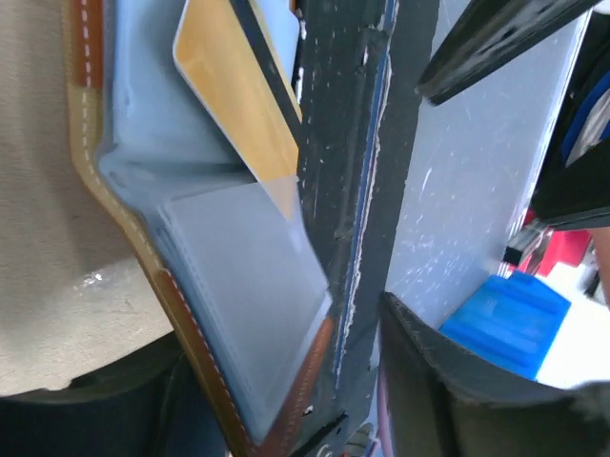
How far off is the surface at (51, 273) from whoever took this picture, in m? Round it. 0.13 m
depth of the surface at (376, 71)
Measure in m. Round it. 0.21 m
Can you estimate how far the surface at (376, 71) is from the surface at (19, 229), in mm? 171 mm
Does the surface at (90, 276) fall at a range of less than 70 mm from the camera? No
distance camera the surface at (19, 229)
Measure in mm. 120 mm
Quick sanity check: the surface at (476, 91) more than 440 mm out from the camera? No
